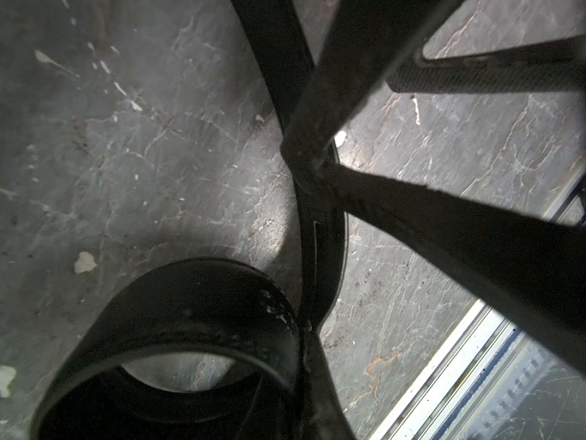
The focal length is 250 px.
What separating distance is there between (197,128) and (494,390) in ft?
0.92

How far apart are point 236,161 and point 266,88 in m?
0.03

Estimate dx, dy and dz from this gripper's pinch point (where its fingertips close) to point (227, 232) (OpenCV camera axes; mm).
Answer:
(-29, -43, 9)

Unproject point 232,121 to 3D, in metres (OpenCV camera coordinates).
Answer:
(-0.024, -0.036, 0.096)

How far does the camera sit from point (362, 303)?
0.452 feet

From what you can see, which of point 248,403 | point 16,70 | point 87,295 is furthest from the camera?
point 248,403

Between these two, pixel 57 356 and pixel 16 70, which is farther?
pixel 57 356

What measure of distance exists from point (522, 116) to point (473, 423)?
22.0 cm

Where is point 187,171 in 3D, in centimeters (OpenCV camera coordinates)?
(-4.1, -1.8, 9.6)

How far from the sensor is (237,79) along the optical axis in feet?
0.30

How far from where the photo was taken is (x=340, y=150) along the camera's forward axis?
11.2 centimetres

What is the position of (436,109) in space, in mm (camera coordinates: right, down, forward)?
(73, -53, 123)

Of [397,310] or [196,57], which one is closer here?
[196,57]

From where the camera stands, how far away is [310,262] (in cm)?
11.8

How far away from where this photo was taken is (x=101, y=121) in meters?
0.08

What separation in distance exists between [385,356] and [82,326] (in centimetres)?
15.6

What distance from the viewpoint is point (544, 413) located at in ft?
0.77

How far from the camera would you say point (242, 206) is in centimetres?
10.5

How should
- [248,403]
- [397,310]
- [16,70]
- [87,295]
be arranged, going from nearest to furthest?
[16,70], [87,295], [248,403], [397,310]

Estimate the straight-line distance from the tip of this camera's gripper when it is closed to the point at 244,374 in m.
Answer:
0.05

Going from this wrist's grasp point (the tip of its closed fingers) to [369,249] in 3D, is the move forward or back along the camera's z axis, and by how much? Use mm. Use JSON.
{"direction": "forward", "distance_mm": 34}

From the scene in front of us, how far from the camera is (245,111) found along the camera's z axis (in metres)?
0.10

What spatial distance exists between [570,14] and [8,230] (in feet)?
0.93

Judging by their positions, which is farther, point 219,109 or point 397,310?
point 397,310

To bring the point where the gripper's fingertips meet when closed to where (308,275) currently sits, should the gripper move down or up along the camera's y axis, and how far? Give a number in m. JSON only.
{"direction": "up", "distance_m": 0.023}

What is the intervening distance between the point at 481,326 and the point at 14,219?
258mm

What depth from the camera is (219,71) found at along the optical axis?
0.298 ft
